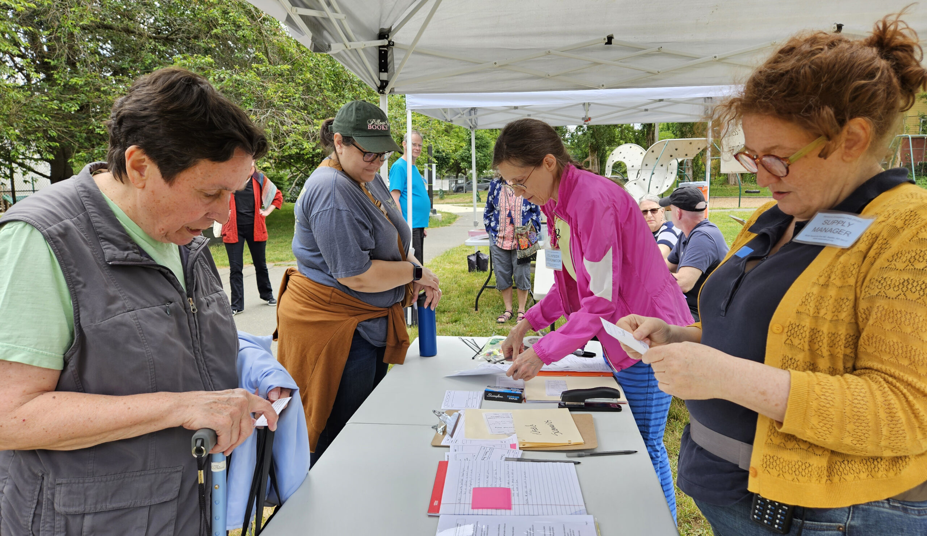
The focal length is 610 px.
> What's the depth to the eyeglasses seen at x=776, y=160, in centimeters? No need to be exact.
76 cm
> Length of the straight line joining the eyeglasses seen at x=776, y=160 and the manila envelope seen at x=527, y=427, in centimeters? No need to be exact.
63 cm
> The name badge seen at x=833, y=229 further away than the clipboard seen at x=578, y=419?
Nope
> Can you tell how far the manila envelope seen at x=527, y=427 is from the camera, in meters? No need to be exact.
1.14 m
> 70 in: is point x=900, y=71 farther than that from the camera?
Nope
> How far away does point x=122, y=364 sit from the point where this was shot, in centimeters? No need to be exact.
75 cm
